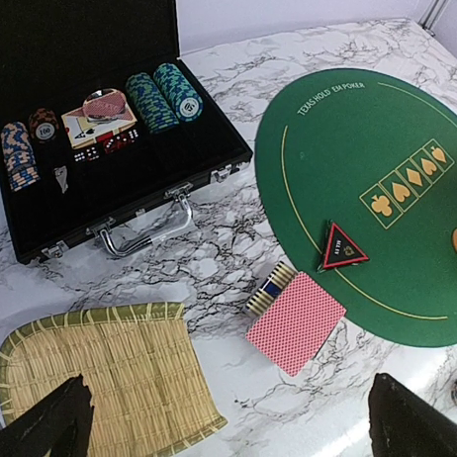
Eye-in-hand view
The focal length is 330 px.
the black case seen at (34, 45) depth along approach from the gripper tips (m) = 0.32
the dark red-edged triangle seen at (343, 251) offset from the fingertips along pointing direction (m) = 0.26
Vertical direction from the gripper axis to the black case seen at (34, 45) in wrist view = up
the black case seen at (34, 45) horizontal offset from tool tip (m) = left: 0.23
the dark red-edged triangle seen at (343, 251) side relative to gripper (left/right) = right
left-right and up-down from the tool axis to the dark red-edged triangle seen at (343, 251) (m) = right: 0.14; down: 0.09
